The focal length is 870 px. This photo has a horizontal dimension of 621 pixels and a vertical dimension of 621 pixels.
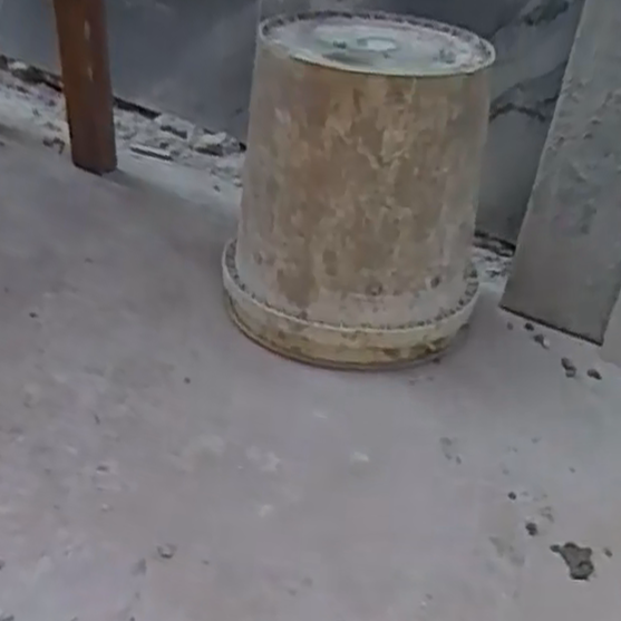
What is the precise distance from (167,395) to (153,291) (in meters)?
0.215

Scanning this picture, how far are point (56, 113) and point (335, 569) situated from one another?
1.177 m

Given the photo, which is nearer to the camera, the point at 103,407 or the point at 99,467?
the point at 99,467

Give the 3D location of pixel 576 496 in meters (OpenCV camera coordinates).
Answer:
(0.255, 0.178, 0.823)

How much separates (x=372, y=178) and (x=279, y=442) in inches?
11.29

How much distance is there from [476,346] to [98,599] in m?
0.557

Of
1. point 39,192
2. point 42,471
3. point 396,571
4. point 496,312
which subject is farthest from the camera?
point 39,192

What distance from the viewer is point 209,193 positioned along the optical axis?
1.364m

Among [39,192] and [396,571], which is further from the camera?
[39,192]

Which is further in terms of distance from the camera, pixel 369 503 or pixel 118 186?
pixel 118 186

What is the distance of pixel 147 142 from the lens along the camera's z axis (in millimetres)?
1524

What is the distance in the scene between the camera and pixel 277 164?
92.0cm

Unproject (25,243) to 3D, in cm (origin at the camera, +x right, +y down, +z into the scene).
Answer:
(-39.7, -9.3, 121.9)

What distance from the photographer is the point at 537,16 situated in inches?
41.53

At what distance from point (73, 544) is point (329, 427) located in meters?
0.277

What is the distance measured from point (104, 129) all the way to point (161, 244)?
280 mm

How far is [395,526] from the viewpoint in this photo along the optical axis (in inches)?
30.74

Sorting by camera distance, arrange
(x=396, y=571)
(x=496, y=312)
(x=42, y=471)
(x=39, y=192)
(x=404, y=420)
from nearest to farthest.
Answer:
(x=396, y=571), (x=42, y=471), (x=404, y=420), (x=496, y=312), (x=39, y=192)

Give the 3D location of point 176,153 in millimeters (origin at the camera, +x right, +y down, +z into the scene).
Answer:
(-238, -280, 1550)

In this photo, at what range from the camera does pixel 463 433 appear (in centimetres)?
89.8

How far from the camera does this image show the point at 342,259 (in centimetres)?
94.5

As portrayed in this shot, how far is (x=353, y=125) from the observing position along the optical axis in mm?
898

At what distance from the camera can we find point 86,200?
1.331 m
